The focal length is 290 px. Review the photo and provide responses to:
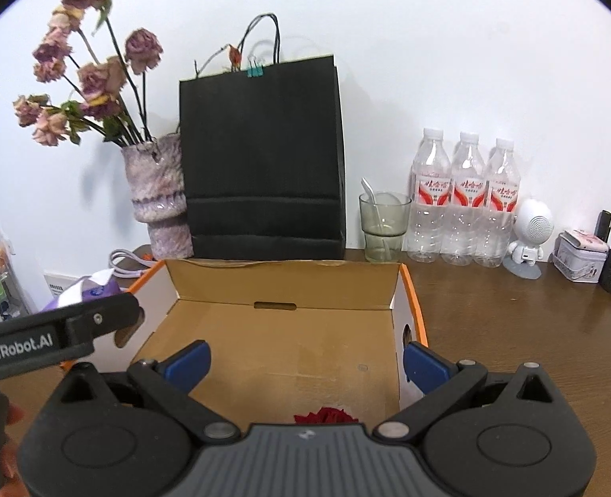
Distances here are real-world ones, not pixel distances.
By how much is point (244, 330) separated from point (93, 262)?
0.736 m

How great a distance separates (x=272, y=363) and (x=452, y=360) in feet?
0.660

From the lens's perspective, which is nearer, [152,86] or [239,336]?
[239,336]

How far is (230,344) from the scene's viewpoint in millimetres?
331

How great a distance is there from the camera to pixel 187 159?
431mm

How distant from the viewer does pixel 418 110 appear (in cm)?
42.9

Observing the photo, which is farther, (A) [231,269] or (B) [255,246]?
(B) [255,246]

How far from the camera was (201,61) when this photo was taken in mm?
460

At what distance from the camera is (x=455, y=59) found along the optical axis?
37.0cm

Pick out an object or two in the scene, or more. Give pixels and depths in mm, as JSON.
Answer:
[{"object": "cardboard box", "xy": [283, 345], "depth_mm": 328}]

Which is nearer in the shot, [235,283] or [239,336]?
[239,336]

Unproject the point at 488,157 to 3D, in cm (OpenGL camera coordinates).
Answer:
(31.3, 16.3, -42.3)

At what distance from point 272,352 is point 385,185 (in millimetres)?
341

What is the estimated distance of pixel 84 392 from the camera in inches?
2.48

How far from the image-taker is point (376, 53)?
0.402 meters

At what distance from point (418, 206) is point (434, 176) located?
0.056m

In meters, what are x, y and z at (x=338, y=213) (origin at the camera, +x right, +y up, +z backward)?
(0.047, 0.049, -0.413)

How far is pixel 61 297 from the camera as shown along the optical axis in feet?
0.971
